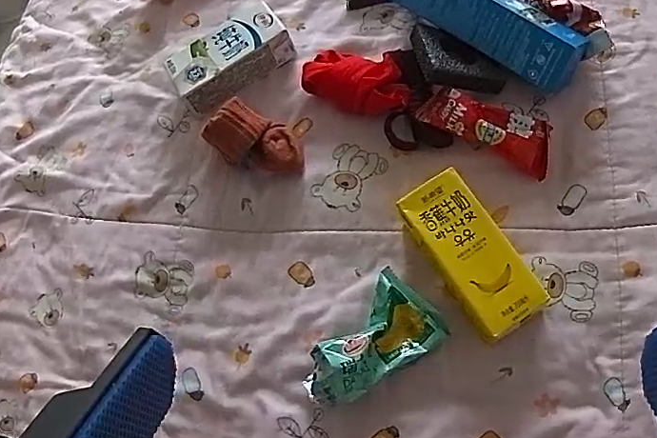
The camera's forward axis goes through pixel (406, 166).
**Question:** In inches, what is the displacement from the camera's optical center to the green wrapper? Use the axes x right, y down, z forward.
**Answer:** -0.7, 4.7, 15.4

